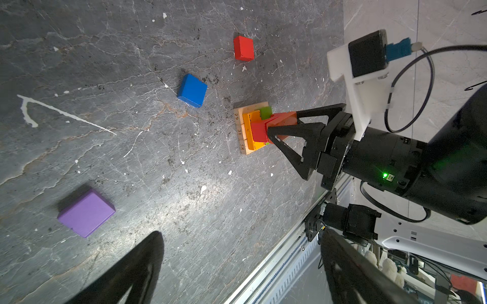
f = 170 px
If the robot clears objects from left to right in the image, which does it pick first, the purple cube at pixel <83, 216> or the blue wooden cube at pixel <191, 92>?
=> the purple cube
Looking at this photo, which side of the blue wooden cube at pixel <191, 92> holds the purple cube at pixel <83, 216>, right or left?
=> left
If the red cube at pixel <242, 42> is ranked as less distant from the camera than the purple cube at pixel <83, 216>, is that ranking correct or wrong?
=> wrong
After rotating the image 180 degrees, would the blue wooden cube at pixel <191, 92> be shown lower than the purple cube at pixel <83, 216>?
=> yes
